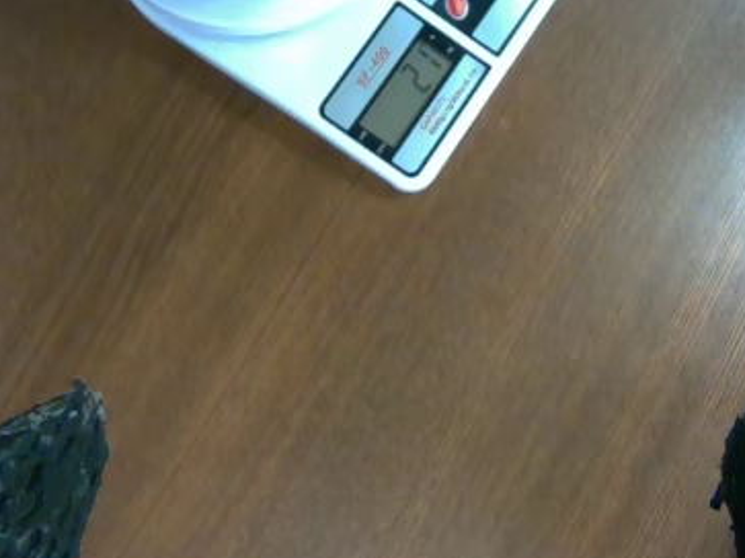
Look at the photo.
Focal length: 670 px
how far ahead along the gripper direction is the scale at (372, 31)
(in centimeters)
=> The scale is 25.0 centimetres ahead.
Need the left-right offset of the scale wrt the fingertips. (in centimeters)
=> About 2.6 centimetres left.
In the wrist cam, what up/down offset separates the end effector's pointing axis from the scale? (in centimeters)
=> You need 0.6 centimetres up.
